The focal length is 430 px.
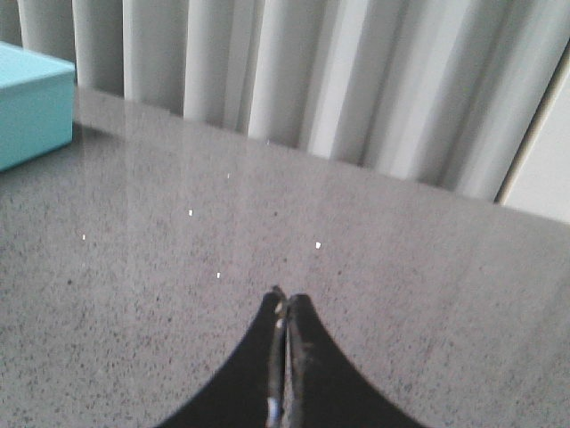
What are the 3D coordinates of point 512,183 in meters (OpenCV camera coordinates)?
(0.339, -0.032, 0.666)

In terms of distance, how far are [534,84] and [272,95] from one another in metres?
0.38

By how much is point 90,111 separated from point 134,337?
0.48 metres

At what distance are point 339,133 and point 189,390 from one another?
49.2 cm

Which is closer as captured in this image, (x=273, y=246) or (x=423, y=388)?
(x=423, y=388)

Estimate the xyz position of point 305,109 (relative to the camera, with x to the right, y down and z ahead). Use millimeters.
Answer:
(28, -162, 740)

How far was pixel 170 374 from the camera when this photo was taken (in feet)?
1.06

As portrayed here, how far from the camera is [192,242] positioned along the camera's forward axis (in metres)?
0.47

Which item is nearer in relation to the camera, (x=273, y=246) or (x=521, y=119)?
(x=273, y=246)

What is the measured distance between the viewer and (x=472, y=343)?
405 mm

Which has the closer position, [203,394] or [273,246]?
[203,394]

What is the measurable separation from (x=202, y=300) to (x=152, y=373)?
0.270 ft

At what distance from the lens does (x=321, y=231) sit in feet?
1.72

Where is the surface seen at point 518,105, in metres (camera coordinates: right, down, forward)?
(0.321, -0.138, 0.614)

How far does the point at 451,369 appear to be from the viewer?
374 mm

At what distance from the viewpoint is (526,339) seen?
16.65 inches

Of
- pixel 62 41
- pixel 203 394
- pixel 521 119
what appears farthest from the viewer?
pixel 62 41

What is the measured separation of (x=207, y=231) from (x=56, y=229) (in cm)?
15.0

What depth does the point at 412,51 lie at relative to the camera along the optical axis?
25.32 inches

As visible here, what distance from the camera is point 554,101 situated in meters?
0.60

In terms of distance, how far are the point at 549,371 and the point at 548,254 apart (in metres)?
0.22

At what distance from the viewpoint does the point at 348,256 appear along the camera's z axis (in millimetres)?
491

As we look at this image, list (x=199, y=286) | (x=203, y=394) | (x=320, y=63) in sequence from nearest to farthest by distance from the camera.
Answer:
(x=203, y=394) < (x=199, y=286) < (x=320, y=63)
